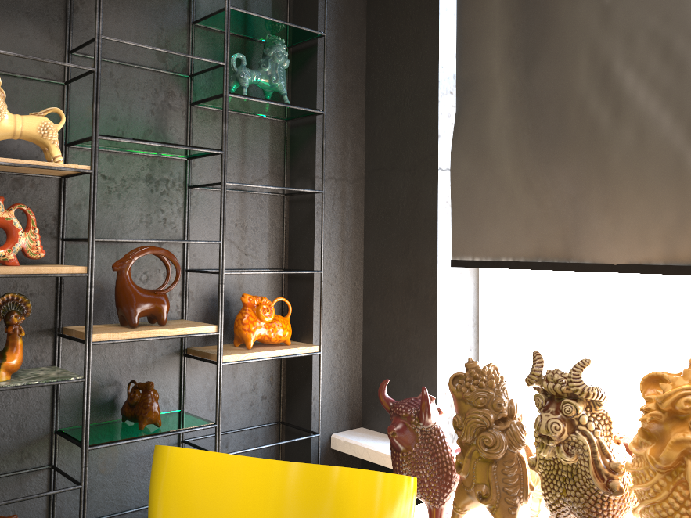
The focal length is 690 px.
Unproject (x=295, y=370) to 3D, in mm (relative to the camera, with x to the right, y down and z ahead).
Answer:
(-221, 489, 3081)

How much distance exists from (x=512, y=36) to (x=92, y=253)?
5.66ft

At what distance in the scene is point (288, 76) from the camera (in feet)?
10.2

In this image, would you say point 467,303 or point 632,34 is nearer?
point 632,34

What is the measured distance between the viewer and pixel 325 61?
2892 millimetres

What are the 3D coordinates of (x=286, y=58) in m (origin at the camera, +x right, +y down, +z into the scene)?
(-0.25, -0.85, 2.87)

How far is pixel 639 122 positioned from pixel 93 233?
1.80 m

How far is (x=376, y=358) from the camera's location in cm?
313

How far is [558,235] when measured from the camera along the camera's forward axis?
248cm

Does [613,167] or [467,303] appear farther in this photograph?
[467,303]

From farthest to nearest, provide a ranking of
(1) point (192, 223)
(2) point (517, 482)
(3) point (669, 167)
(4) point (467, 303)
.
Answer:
(4) point (467, 303)
(1) point (192, 223)
(3) point (669, 167)
(2) point (517, 482)

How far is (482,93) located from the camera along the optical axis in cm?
270

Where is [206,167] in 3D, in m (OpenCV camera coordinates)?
(-0.57, -0.38, 2.82)

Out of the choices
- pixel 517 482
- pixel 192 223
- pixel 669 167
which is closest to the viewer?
pixel 517 482

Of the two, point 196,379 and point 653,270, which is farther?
point 196,379

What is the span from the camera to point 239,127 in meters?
2.93

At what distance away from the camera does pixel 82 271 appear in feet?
7.29

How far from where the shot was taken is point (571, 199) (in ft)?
7.94

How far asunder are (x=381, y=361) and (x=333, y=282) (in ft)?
1.35

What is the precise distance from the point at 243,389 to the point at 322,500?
1488mm

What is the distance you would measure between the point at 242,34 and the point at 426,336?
1.50m

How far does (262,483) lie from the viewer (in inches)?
64.5

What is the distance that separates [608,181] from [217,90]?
61.9 inches
